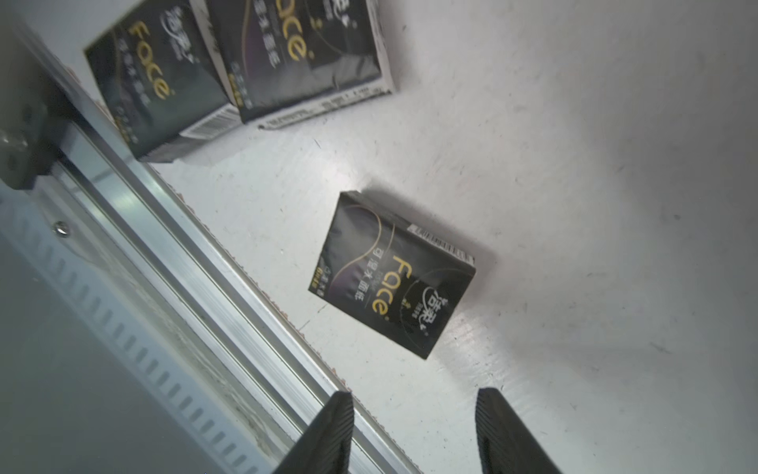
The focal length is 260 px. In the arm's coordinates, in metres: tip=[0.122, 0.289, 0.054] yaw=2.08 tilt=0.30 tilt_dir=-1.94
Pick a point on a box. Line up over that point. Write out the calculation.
Box: at (393, 275)
Where the gripper would land: (418, 334)
Error right in the image ≈ -0.008 m
Error up in the image ≈ 0.037 m
Image right, in the arm's axes = (cos(yaw), sin(yaw)) = (cos(2.08), sin(2.08)) = (-0.487, 0.873)
Image up, in the arm's axes = (-sin(yaw), cos(yaw)) = (-0.873, -0.487)
Move = error right · image right + error up · image up = -0.008 · (-0.487, 0.873) + 0.037 · (-0.873, -0.487) = (-0.028, -0.025) m
Goal = tip + move = (0.122, 0.289) + (-0.028, -0.025) = (0.094, 0.264) m
Length of the move = √((-0.028)² + (-0.025)²) = 0.038 m
Lined up before the move (within 0.02 m)? 0.038 ≥ 0.02, so no
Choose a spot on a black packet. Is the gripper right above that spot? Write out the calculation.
Black packet: at (156, 71)
Where the gripper would land: (418, 334)
Error right in the image ≈ -0.101 m
Error up in the image ≈ 0.108 m
Image right, in the arm's axes = (cos(yaw), sin(yaw)) = (cos(2.08), sin(2.08)) = (-0.487, 0.873)
Image up, in the arm's axes = (-sin(yaw), cos(yaw)) = (-0.873, -0.487)
Move = error right · image right + error up · image up = -0.101 · (-0.487, 0.873) + 0.108 · (-0.873, -0.487) = (-0.045, -0.141) m
Goal = tip + move = (0.122, 0.289) + (-0.045, -0.141) = (0.077, 0.148) m
Length of the move = √((-0.045)² + (-0.141)²) = 0.148 m
Lined up (within 0.02 m)? 0.148 ≥ 0.02, so no
